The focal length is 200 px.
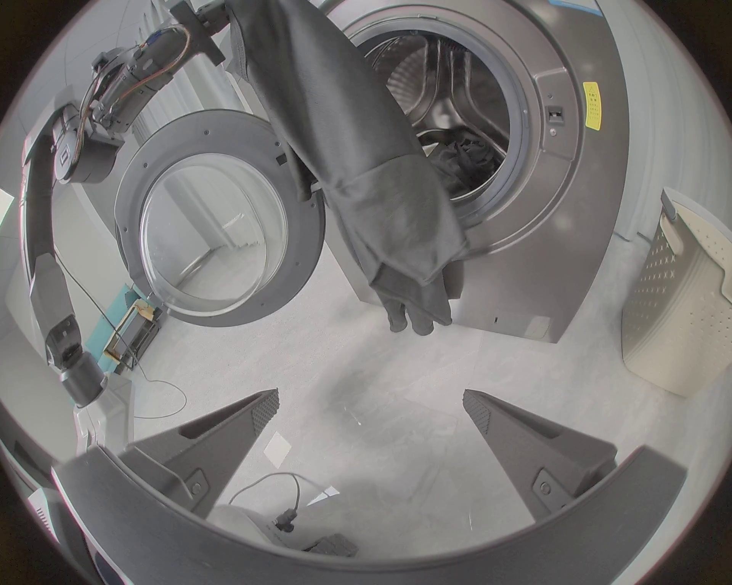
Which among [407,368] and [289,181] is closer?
[289,181]

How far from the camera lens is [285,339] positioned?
0.754 meters

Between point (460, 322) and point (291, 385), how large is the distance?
0.549m

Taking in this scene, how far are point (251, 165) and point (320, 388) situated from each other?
577mm

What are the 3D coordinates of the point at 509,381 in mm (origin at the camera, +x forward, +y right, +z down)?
(363, 326, 205)

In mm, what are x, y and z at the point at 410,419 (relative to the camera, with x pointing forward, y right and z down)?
(400, 103, 293)

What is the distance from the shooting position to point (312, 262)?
0.426m

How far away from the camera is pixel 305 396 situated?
1.772ft

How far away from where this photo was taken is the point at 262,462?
0.422 metres

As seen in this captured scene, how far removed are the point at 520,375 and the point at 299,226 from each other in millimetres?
585

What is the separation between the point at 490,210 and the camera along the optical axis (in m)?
0.253

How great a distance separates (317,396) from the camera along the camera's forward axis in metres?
0.529

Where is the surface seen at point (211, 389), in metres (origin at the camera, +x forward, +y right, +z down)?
(0.712, -0.718, 0.454)

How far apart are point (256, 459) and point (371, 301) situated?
62.9 cm

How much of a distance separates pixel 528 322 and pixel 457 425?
10.66 inches

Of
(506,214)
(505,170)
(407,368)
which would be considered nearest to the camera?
(505,170)

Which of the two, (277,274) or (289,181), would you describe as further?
(277,274)

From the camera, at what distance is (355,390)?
0.501m

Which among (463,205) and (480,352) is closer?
(463,205)

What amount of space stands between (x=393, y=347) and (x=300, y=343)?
0.358 meters

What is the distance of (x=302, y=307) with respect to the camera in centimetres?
85.6

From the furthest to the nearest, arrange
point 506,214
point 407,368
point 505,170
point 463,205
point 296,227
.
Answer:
point 407,368
point 296,227
point 463,205
point 506,214
point 505,170

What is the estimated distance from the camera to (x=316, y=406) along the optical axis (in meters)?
0.505
